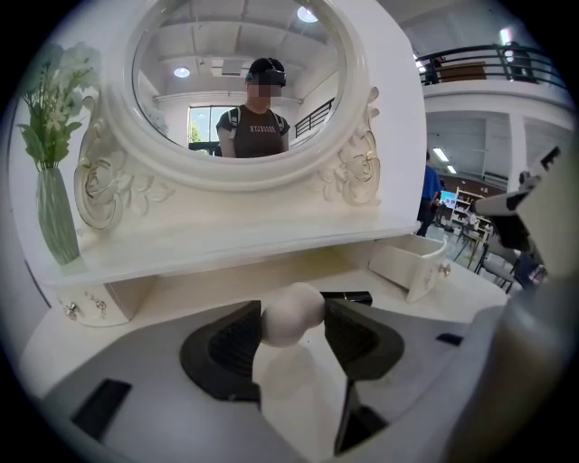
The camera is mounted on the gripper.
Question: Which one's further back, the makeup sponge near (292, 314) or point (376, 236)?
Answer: Point (376, 236) is more distant.

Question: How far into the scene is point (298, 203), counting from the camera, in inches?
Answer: Estimated at 10.0 in.

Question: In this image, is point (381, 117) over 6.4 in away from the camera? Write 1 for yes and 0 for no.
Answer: 1

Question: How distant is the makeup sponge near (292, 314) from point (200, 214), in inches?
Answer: Close to 7.9 in.

